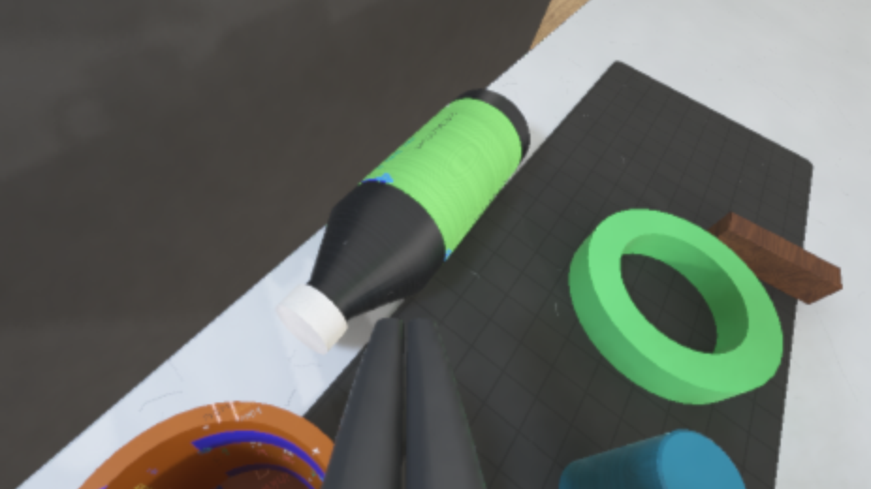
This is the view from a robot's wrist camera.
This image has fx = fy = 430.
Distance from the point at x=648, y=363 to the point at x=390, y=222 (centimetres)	15.1
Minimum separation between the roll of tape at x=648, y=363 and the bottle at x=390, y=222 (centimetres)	6.0
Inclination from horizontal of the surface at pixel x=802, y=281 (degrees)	89
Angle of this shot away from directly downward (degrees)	35
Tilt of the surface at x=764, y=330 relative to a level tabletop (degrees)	0
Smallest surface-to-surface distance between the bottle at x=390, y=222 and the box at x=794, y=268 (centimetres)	14.2
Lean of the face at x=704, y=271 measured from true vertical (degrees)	0
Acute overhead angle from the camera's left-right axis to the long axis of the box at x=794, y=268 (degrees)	29
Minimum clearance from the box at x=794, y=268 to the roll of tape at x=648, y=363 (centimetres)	1.5
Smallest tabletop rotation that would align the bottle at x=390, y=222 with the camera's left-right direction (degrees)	57
